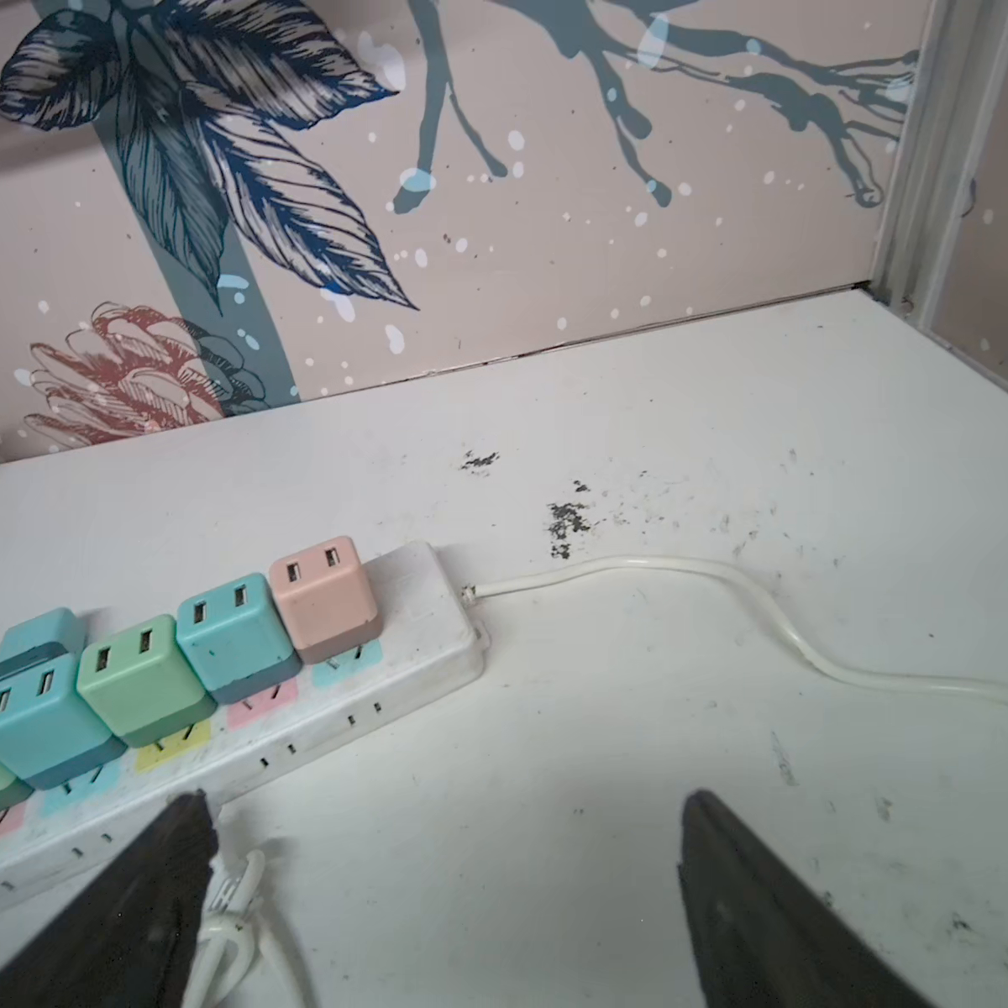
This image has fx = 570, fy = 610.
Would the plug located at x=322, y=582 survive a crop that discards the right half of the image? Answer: Yes
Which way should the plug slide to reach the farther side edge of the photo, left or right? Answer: Right
